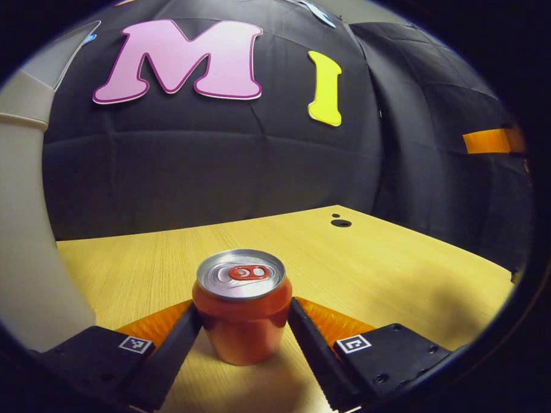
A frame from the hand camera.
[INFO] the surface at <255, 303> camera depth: 8.9 centimeters
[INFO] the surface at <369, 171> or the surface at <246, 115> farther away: the surface at <369, 171>
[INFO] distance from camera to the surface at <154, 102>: 26.4 centimeters
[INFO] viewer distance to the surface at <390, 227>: 51.6 centimeters
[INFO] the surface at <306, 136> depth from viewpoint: 49.2 centimeters
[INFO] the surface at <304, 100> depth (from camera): 43.9 centimeters
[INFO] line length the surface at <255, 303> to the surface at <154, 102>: 40.1 centimeters
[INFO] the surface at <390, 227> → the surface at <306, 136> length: 39.3 centimeters
